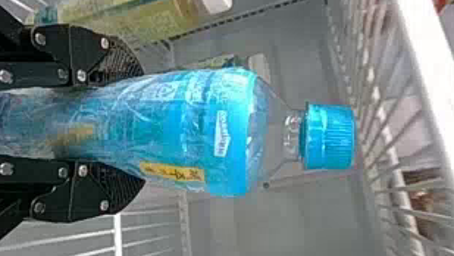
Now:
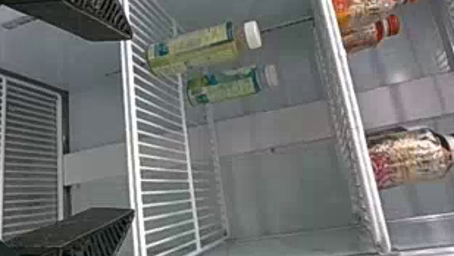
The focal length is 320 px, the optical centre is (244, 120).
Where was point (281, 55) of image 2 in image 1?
[279, 46]
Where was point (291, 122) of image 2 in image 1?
hidden
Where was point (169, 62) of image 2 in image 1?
hidden
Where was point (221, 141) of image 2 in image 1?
hidden
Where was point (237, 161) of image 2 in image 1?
[214, 200]
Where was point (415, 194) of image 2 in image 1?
out of view
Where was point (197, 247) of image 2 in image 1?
out of view
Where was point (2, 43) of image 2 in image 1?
out of view
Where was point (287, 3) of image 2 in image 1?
out of view
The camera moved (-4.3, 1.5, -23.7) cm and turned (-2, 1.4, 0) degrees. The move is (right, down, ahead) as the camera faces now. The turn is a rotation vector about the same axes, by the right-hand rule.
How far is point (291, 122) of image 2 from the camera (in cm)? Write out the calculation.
Match in image 1: hidden, so can't triangulate
Estimated depth: about 72.5 cm
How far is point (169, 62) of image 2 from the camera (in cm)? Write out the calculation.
Match in image 1: hidden, so can't triangulate
Estimated depth: about 49.6 cm
